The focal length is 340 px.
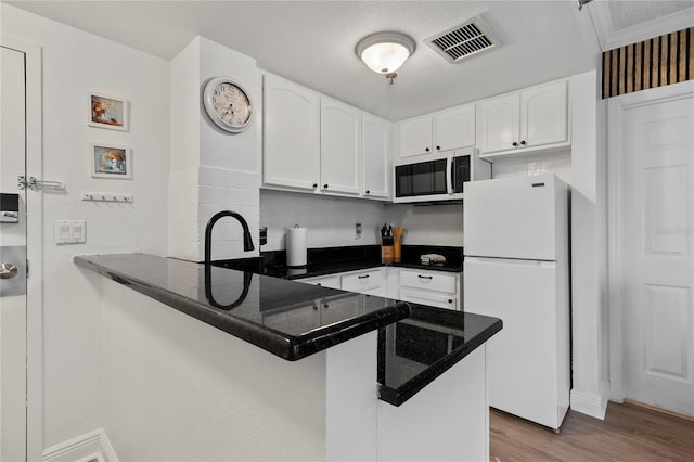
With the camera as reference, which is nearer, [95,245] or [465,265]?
[95,245]

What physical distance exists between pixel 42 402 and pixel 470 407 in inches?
81.0

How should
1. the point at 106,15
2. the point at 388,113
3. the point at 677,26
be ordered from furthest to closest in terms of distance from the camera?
the point at 388,113 → the point at 677,26 → the point at 106,15

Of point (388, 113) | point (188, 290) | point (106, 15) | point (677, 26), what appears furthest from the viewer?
point (388, 113)

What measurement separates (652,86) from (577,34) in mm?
882

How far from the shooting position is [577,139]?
7.71 ft

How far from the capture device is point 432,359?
30.0 inches

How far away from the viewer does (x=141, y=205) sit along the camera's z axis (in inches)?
79.6

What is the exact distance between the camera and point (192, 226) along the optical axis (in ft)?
6.38

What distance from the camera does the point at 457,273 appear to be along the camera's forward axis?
268 centimetres

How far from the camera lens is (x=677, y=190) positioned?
2.27 m

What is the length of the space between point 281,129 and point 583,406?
278 centimetres

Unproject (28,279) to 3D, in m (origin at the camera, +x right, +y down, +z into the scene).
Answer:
(-1.56, 0.24, 1.69)

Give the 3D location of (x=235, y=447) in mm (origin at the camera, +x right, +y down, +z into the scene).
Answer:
(-264, 513, 817)

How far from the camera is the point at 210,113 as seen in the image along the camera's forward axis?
1.94m

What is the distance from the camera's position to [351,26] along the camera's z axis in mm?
1807

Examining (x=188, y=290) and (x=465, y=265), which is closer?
(x=188, y=290)

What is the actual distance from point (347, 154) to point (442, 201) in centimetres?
96

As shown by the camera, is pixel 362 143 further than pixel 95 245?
Yes

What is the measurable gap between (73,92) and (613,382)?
12.6 feet

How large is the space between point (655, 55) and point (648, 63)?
52mm

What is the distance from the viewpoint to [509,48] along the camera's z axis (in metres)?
2.04

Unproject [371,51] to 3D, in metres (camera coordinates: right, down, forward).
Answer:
(0.14, -1.01, 1.93)
